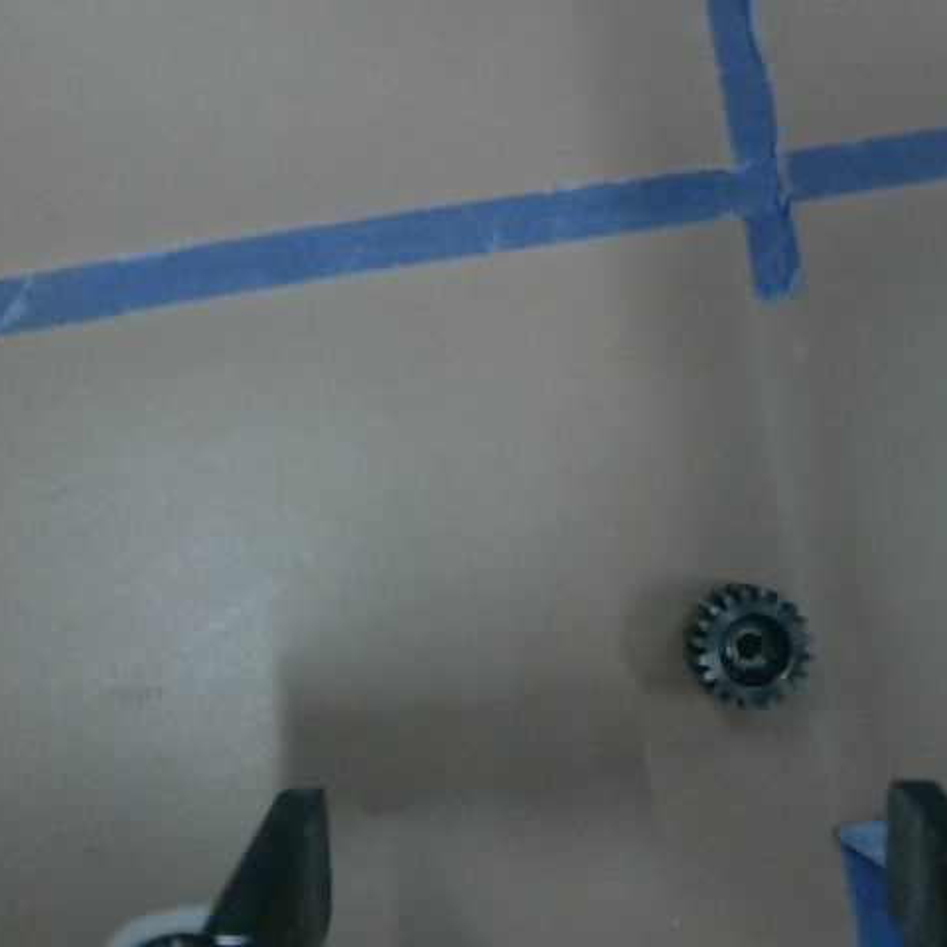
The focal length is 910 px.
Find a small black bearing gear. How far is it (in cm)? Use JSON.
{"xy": [746, 642], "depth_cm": 17.2}
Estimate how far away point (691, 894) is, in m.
0.174
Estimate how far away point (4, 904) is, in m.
0.165
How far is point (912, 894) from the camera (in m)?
0.135
